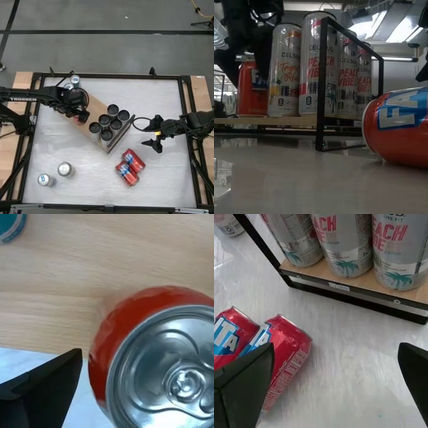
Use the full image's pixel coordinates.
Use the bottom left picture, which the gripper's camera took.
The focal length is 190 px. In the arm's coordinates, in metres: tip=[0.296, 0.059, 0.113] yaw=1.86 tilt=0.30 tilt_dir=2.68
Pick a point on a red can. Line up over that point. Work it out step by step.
Red can: pixel (176, 369)
Where the gripper would land: (147, 356)
Error right in the image ≈ -0.003 m
Error up in the image ≈ 0.008 m, ignoring height (the point only appears below the landing spot because of the viewpoint)
Image right, in the arm's axes = (cos(yaw), sin(yaw)) = (cos(1.86), sin(1.86)) = (-0.285, 0.958)
Image up, in the arm's axes = (-sin(yaw), cos(yaw)) = (-0.958, -0.285)
Move = error right × image right + error up × image up = -0.003 × (-0.285, 0.958) + 0.008 × (-0.958, -0.285) = (-0.007, -0.005) m
Target = tip + move = (0.296, 0.059) + (-0.007, -0.005) = (0.289, 0.054) m
Distance to move = √((-0.007)² + (-0.005)²) = 0.009 m
Lined up already (within 0.02 m)? 0.009 < 0.02, so yes
